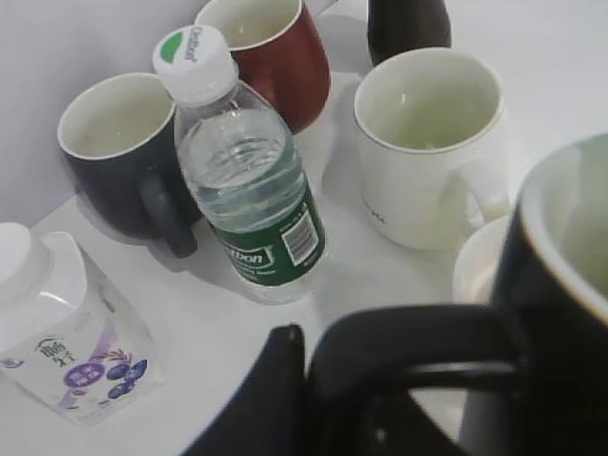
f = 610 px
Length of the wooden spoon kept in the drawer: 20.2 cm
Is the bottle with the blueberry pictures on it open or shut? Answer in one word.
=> Shut
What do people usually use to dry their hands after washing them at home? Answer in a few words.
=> A hand towel
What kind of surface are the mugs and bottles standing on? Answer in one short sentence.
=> They are standing on a plain white surface.
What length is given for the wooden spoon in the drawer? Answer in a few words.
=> 20.2 cm
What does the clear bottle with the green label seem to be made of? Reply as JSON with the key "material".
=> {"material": "plastic"}
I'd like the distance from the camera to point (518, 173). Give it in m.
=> 0.386
